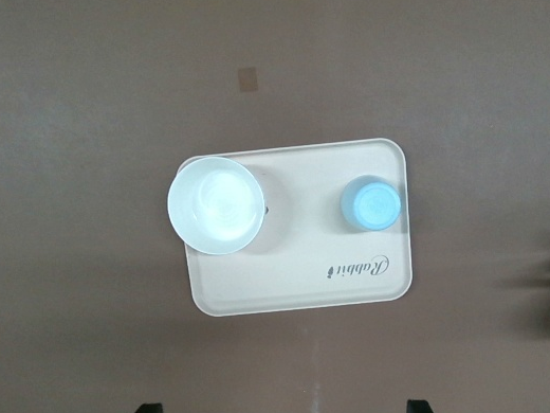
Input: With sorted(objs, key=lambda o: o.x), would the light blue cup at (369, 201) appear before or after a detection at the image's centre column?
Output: after
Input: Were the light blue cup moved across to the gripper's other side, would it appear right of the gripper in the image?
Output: no
